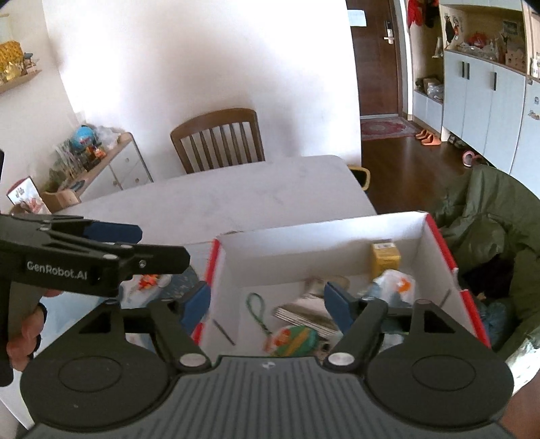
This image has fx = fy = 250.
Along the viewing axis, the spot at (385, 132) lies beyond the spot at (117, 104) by 120.6 cm.
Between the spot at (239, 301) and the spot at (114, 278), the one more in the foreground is the spot at (114, 278).
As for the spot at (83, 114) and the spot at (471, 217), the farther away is the spot at (83, 114).
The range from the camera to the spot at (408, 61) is 204.8 cm.
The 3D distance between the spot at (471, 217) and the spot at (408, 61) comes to 259.2 cm.
